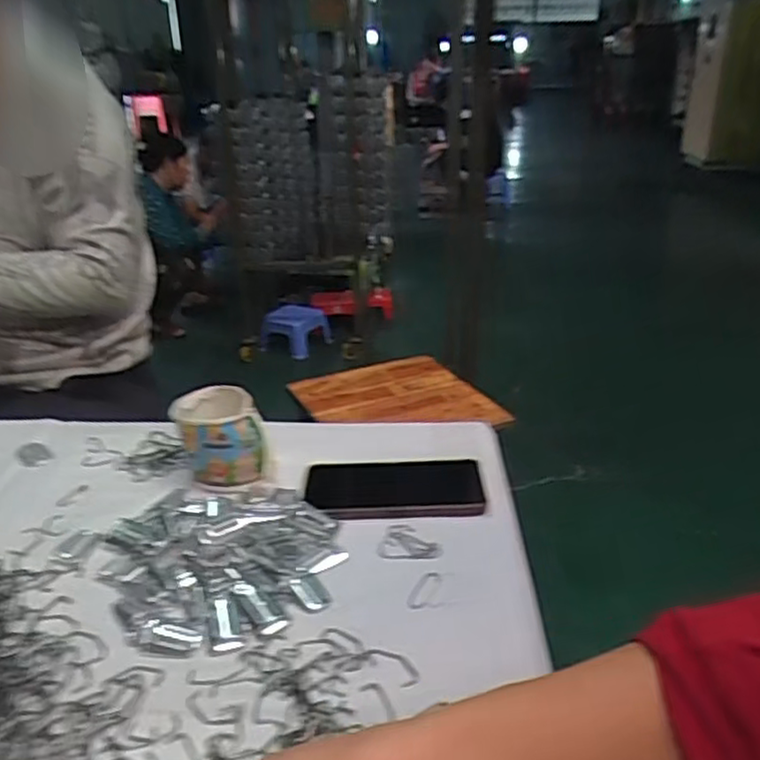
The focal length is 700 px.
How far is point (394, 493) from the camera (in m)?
0.643
